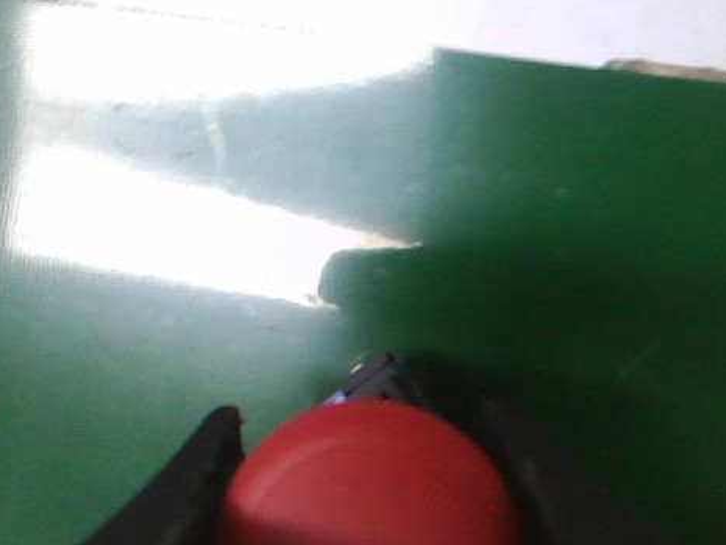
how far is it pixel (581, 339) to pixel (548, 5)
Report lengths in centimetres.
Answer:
12.2
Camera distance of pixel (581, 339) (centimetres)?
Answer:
17.4
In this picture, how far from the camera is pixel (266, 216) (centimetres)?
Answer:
17.8
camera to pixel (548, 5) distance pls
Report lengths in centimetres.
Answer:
24.3
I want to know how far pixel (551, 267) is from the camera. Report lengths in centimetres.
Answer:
17.4
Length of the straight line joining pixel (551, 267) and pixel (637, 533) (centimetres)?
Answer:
9.9
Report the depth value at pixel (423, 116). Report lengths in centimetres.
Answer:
17.6
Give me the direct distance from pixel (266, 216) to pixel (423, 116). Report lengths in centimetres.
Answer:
4.3
